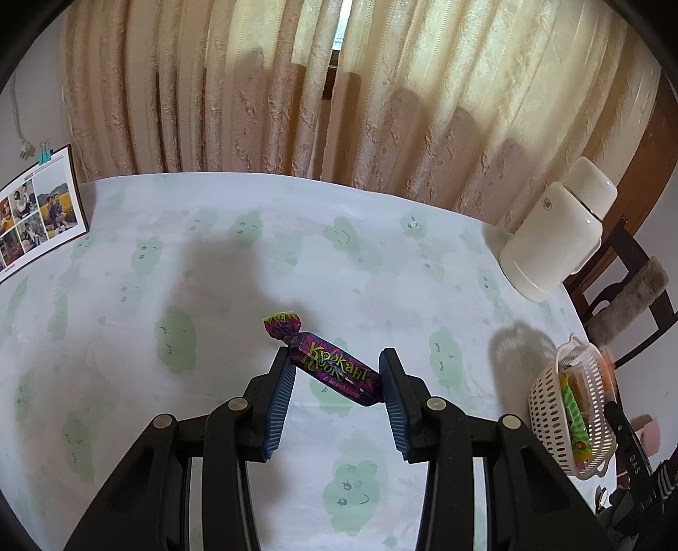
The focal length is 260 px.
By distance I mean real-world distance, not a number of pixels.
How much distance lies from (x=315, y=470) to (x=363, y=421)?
5.9 centimetres

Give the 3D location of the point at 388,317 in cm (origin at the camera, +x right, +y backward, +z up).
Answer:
(5.4, -27.4, -3.1)

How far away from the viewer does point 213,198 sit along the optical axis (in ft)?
1.059

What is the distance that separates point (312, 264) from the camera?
0.296 m

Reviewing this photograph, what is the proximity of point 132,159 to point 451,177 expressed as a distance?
117.5 cm

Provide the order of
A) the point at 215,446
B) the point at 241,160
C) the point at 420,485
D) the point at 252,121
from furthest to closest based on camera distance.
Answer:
1. the point at 241,160
2. the point at 252,121
3. the point at 420,485
4. the point at 215,446

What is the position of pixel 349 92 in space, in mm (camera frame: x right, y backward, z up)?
(34, -603, 568)

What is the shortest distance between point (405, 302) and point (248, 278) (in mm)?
175

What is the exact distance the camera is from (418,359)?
0.820 ft

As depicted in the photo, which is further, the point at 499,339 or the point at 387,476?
the point at 499,339

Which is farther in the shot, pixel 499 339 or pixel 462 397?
pixel 499 339

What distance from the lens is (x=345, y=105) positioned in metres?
0.640

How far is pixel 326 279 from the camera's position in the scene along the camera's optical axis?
11.31 inches

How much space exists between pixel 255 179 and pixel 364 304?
0.227 meters

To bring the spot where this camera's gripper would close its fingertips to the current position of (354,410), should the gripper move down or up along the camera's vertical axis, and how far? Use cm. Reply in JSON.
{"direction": "down", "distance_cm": 7.0}

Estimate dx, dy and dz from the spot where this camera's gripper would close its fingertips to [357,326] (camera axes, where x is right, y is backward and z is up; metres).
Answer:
(0.020, -0.128, -0.004)

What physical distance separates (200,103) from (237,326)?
27.41 inches

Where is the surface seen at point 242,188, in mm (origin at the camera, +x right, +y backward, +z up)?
(-132, -328, 138)

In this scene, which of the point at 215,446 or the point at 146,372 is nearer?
the point at 215,446

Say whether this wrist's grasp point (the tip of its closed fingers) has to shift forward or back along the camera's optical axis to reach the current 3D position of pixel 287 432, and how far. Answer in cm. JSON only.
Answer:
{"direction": "forward", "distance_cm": 5.5}

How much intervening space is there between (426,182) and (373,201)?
638 mm

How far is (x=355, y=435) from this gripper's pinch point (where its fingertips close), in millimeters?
110

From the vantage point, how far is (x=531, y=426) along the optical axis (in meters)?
0.216

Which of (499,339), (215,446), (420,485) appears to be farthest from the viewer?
(499,339)

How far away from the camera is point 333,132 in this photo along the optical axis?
2.346 feet

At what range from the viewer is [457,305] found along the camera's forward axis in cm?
30.5

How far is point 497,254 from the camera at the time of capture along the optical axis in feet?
1.319
